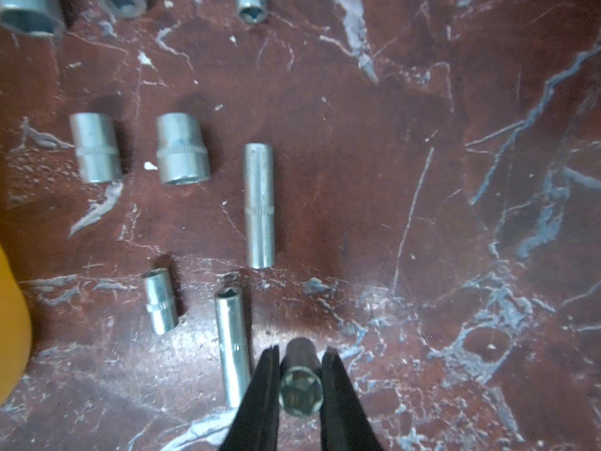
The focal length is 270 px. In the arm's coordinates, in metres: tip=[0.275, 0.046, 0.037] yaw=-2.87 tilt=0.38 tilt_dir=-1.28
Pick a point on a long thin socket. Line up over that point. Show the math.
Long thin socket: pixel (232, 346)
Where the gripper would land: (300, 323)
Offset right in the image ≈ -0.029 m
Offset up in the image ≈ -0.005 m
Image right, in the arm's axes = (cos(yaw), sin(yaw)) = (cos(-2.87), sin(-2.87)) = (-0.963, -0.268)
Image up, in the arm's axes = (-sin(yaw), cos(yaw)) = (0.268, -0.963)
Move = offset right * image right + offset up * image up = -0.029 * (-0.963, -0.268) + (-0.005) * (0.268, -0.963) = (0.027, 0.013) m
Goal = tip + move = (0.275, 0.046) + (0.027, 0.013) = (0.302, 0.059) m
Length of the move = sqrt(0.027^2 + 0.013^2) = 0.030 m
Lined up before the move (within 0.02 m)? 0.030 >= 0.02, so no
